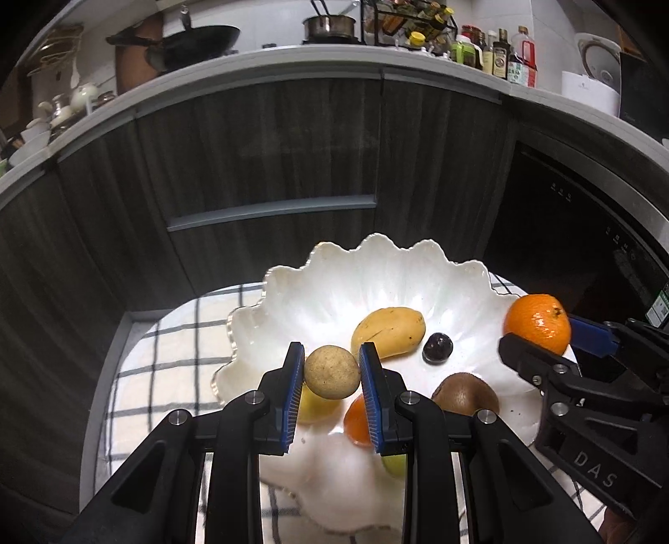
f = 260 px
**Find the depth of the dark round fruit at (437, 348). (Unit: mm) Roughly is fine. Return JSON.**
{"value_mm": 229}

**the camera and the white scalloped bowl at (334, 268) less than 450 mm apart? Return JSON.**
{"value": true}

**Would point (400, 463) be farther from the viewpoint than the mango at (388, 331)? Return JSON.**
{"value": false}

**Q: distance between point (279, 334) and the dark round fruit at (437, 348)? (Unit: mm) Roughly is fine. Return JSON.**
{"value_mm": 154}

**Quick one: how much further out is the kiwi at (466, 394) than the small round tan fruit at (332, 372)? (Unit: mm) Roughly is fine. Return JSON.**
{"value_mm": 60}

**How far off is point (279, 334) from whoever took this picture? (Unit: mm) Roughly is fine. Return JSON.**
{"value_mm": 242}

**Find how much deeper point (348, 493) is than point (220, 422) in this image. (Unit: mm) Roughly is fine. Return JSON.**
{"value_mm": 86}

